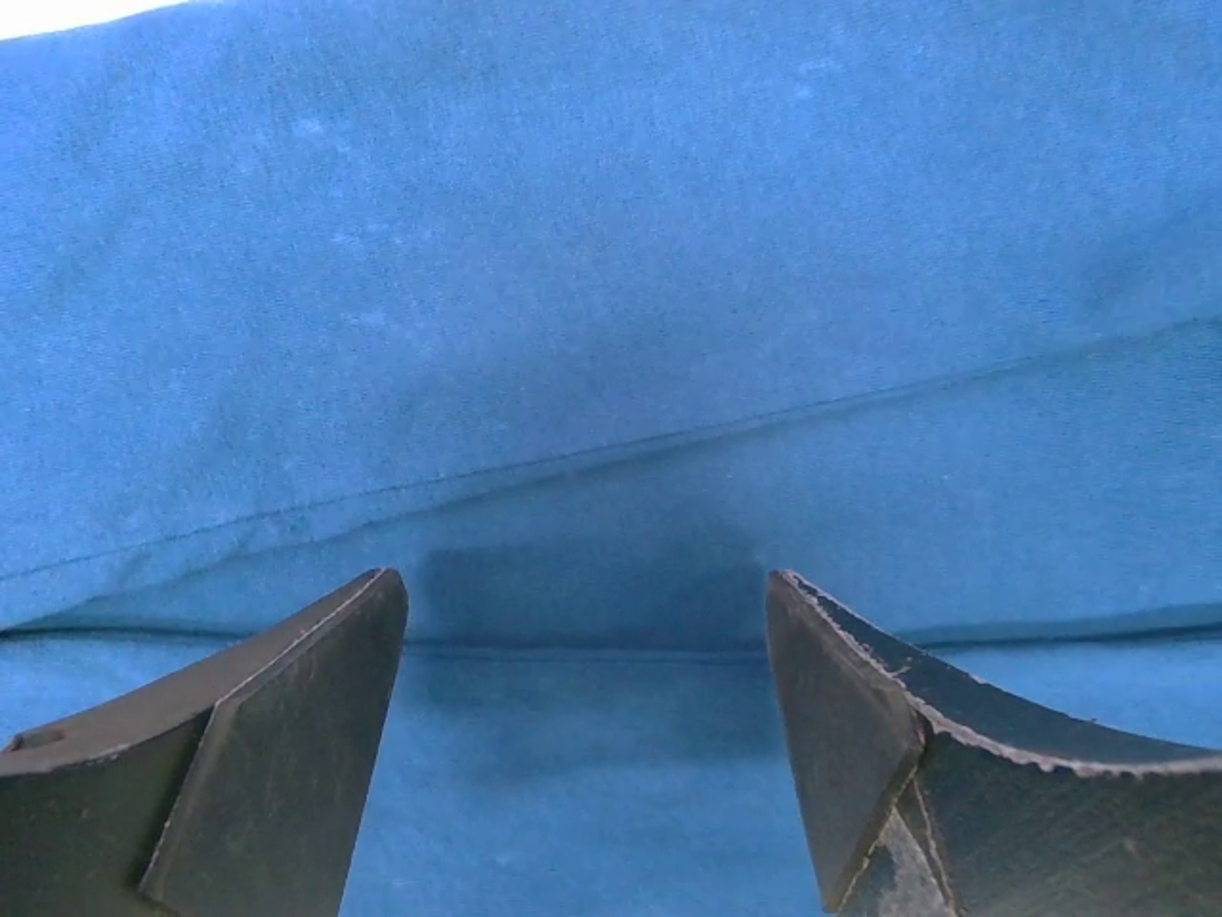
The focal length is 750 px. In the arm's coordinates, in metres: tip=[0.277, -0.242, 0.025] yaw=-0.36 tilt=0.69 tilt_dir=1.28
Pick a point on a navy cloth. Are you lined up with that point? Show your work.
Navy cloth: pixel (592, 314)
Where the gripper would land if lowered vertically: (586, 573)
Error right in the picture ~ 0.001 m
Error up in the picture ~ 0.054 m
Picture right, in the arm's axes = (cos(yaw), sin(yaw)) = (cos(-0.36), sin(-0.36)) = (0.936, -0.352)
Picture up, in the arm's axes = (-sin(yaw), cos(yaw)) = (0.352, 0.936)
Move = error right * picture right + error up * picture up = 0.001 * (0.936, -0.352) + 0.054 * (0.352, 0.936) = (0.020, 0.050) m
Target = tip + move = (0.277, -0.242) + (0.020, 0.050) = (0.297, -0.192) m
Length of the move = sqrt(0.020**2 + 0.050**2) = 0.054 m
Lined up (within 0.02 m)? 0.054 >= 0.02, so no
